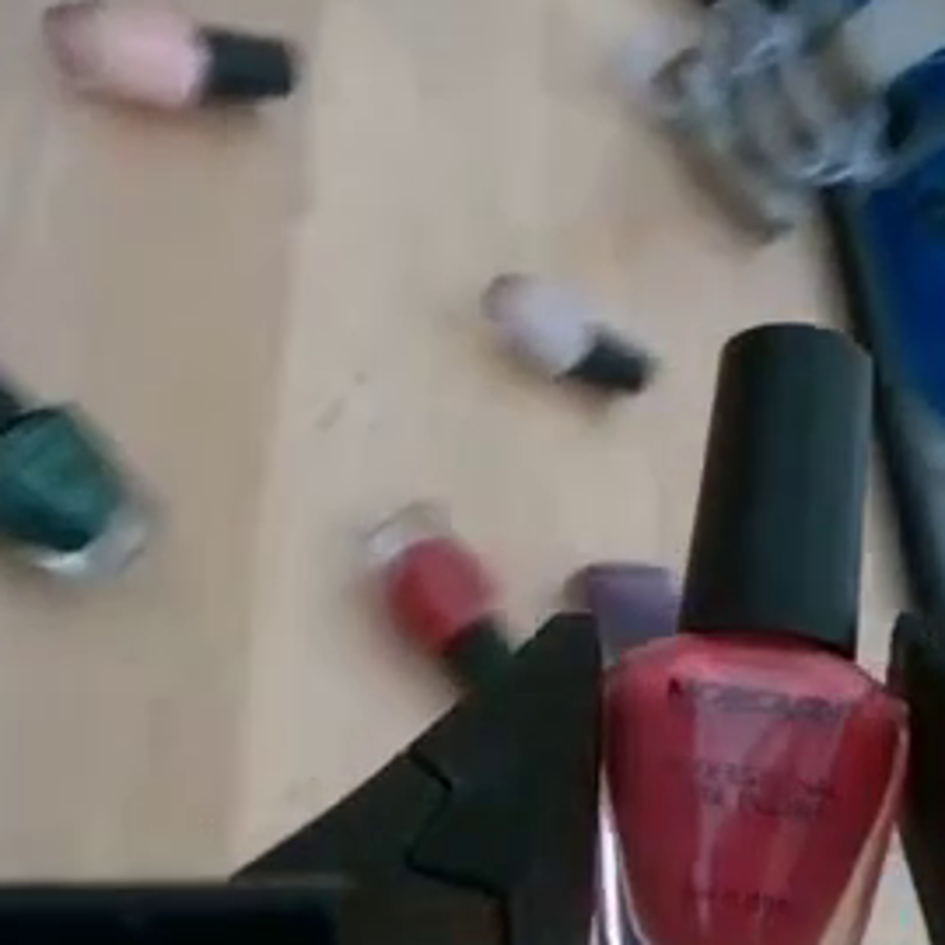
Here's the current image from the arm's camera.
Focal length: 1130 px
For the black cap at column 778, row 484, the width is 1.4 cm.
From where the picture was taken, the red nail polish bottle at column 750, row 778 is about 8.6 cm away.
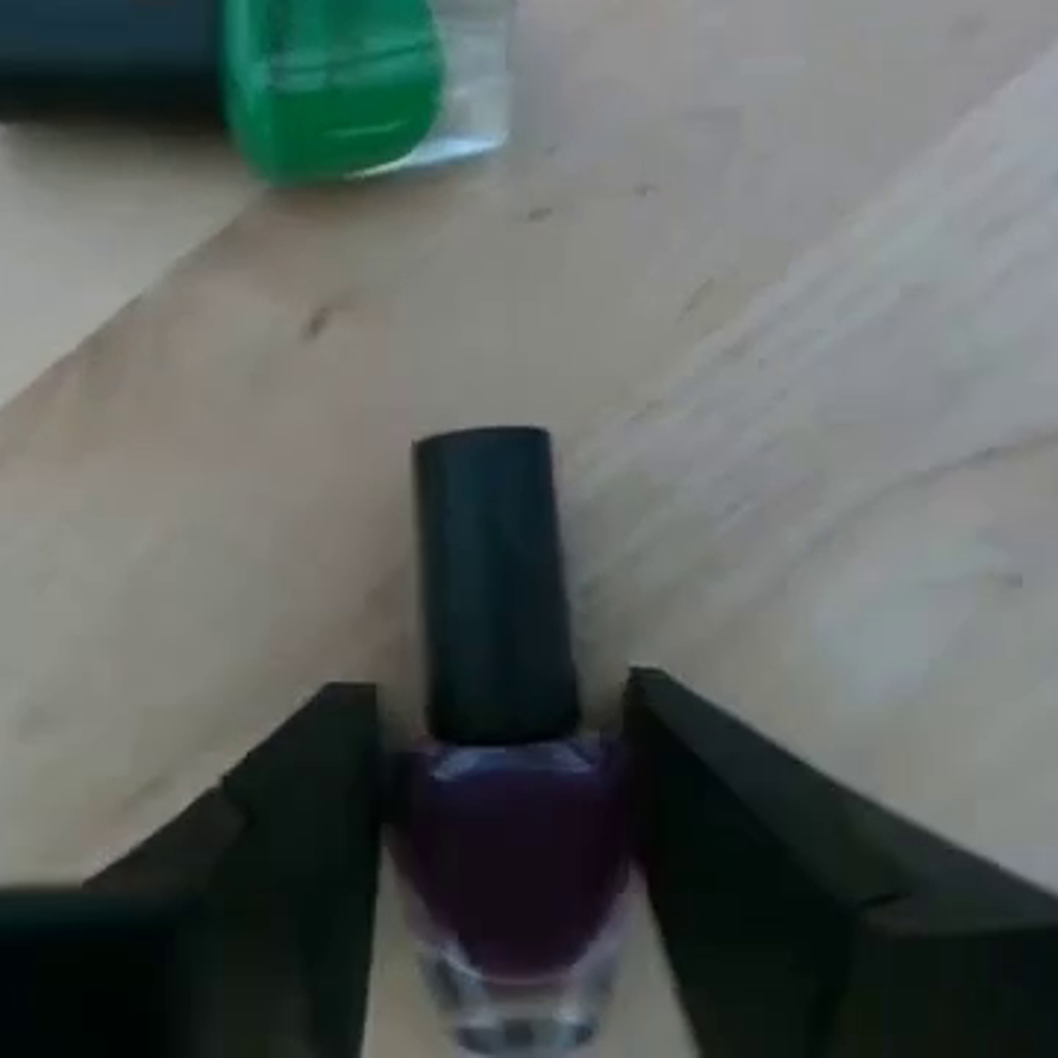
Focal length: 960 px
For the cap at column 492, row 592, the width is 1.3 cm.
From where the picture was taken, the green bottle at column 221, row 63 is about 8.7 cm away.
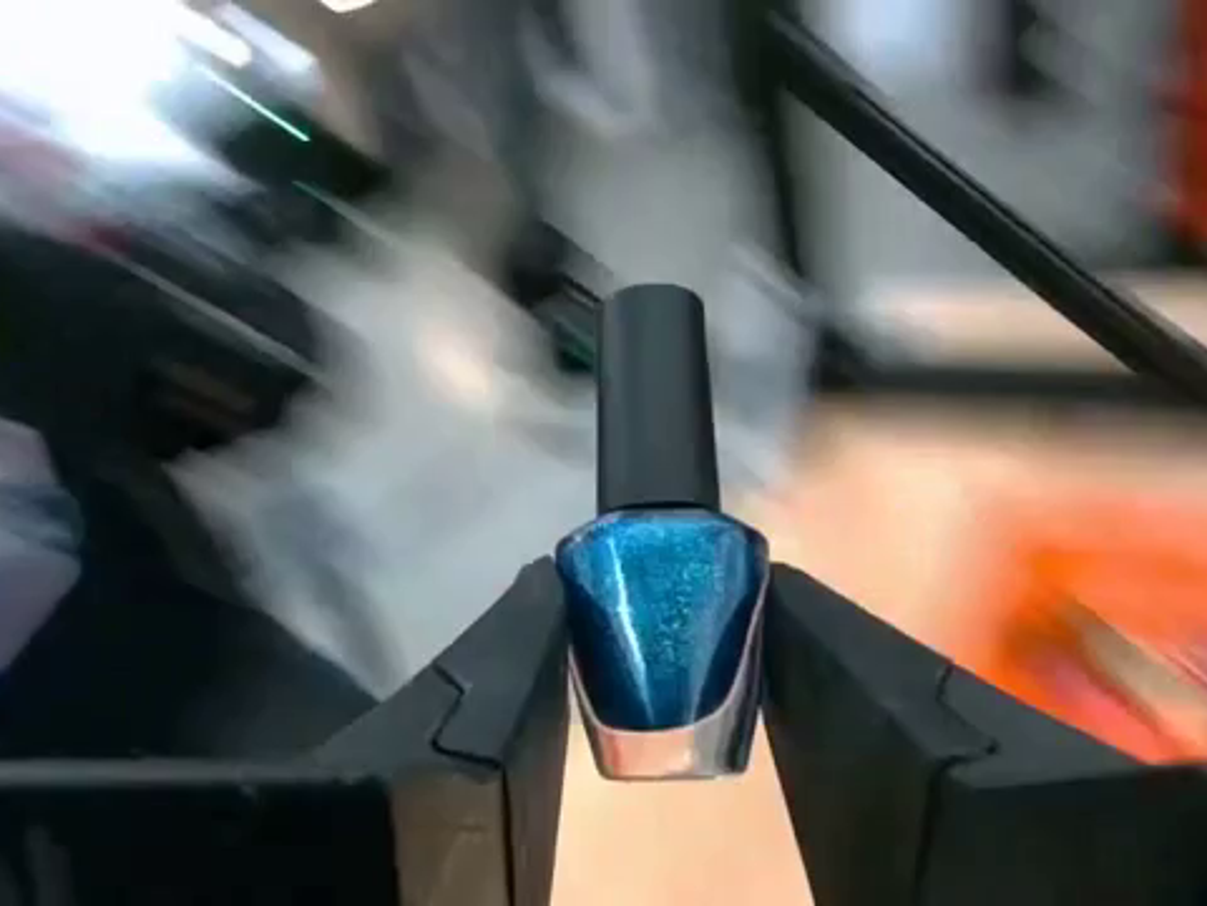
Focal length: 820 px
From where the picture was taken, the blue glitter nail polish bottle at column 665, row 617 is about 9.0 cm away.
